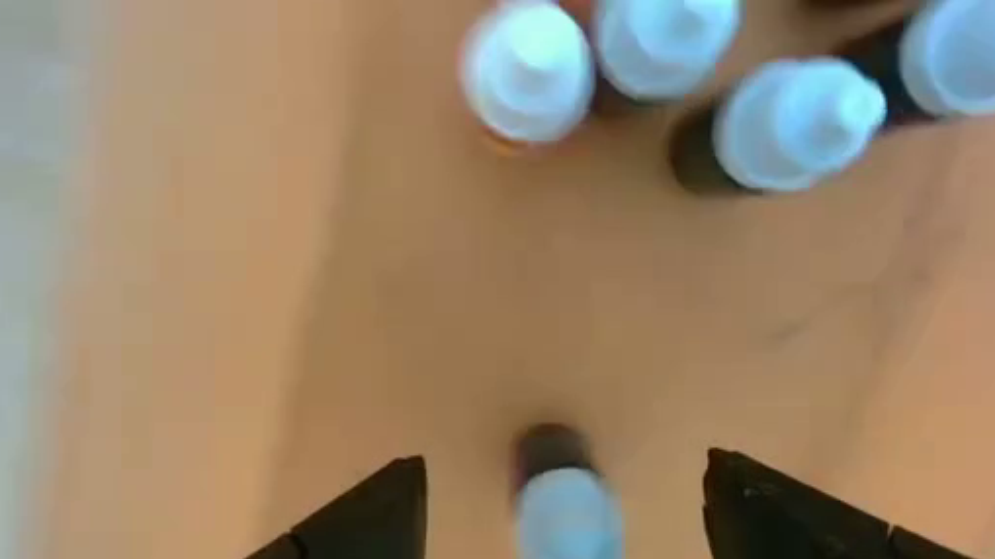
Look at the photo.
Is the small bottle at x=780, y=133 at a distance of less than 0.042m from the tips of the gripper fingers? No
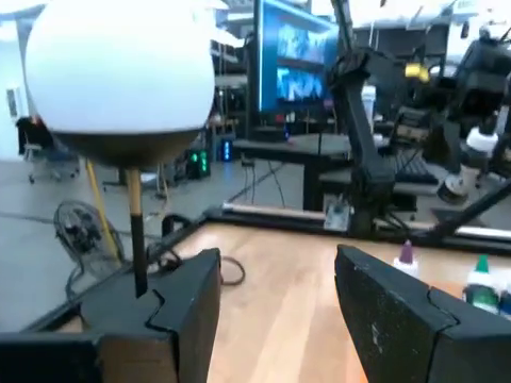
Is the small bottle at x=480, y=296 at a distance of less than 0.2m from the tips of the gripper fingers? No
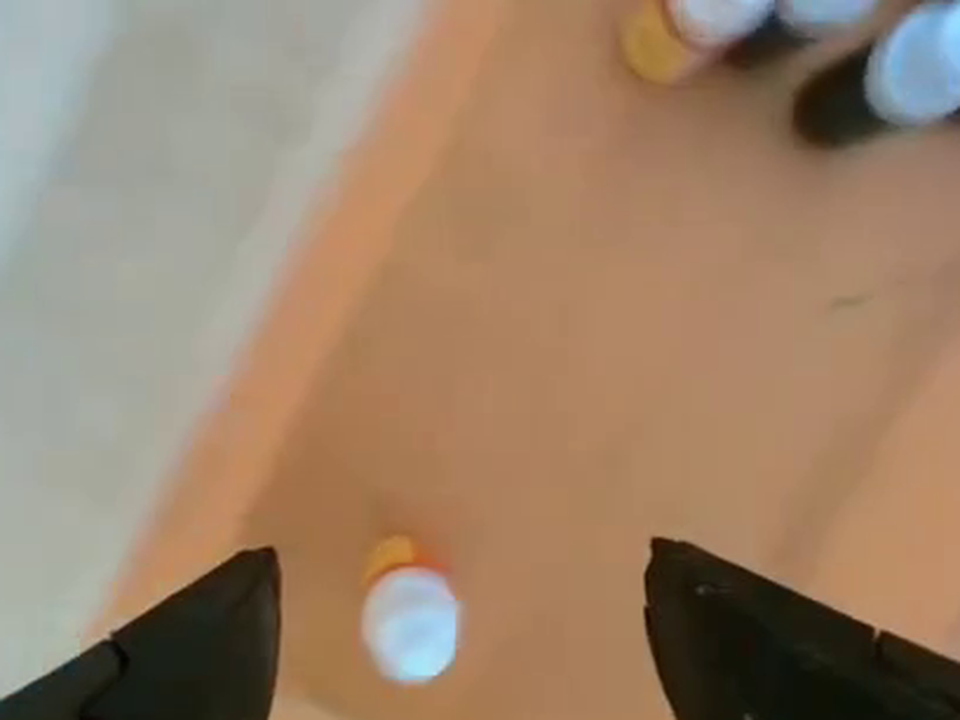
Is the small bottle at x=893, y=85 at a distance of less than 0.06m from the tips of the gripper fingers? No
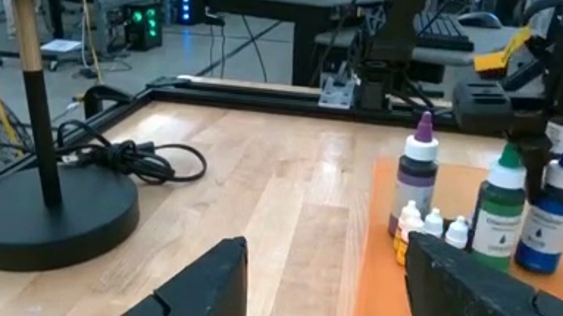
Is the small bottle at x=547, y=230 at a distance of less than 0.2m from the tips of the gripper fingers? No
